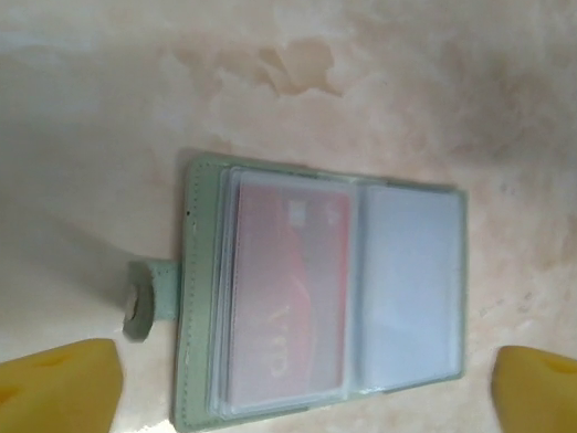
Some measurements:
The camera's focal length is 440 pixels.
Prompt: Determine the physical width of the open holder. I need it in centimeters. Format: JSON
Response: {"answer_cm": 10.3}

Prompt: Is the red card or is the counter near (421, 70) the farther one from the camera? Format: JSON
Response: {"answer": "counter"}

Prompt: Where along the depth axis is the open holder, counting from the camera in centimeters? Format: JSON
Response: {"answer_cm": 21.6}

